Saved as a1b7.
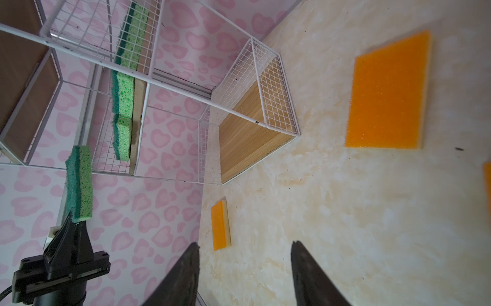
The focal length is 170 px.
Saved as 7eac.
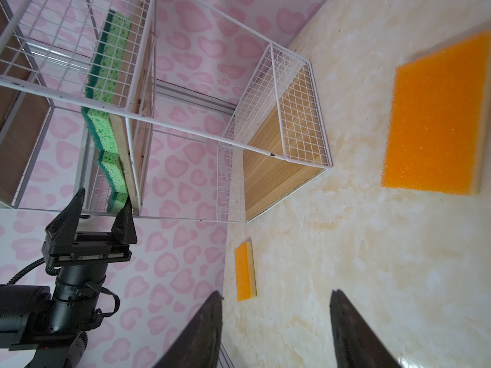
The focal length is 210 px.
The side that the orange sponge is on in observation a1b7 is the right.
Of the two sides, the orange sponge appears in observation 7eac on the right.
